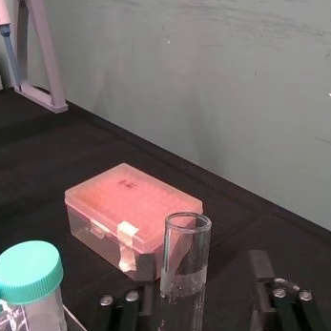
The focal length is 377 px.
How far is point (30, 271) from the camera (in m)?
0.194
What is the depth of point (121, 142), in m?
0.597
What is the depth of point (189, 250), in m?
0.139
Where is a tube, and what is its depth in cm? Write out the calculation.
Position in the image: (185, 263)
Edges: (160, 280), (205, 284)
Span in pixels = sqrt((205 - 160)^2 + (284 - 280)^2) = 45 px
Real span: about 1.7 cm
Depth = focal length * real span / span in pixels = 377 * 1.7 / 45 = 14.2 cm
